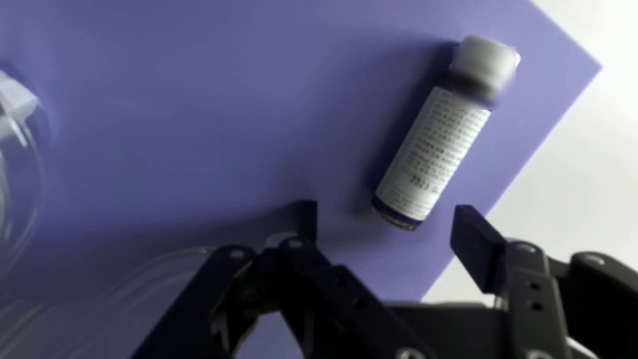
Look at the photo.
The camera is separated from the bottle at x=431, y=149 by 15 cm.
Relative to the camera, the spot at pixel x=57, y=169 sits at a depth of 14 cm.
As the crow flies, the bottle at x=431, y=149 to the purple mat at x=199, y=124 is 9 cm.
The spot at pixel x=425, y=216 and the spot at pixel x=22, y=17 differ in depth, and the closer of them is the spot at pixel x=22, y=17.
The purple mat at x=199, y=124 sits 14 cm from the camera.
Going straight from the spot at pixel x=222, y=154 to the spot at pixel x=22, y=17 covers 8 cm.
Measured from the camera, the spot at pixel x=222, y=154 is 15 cm away.
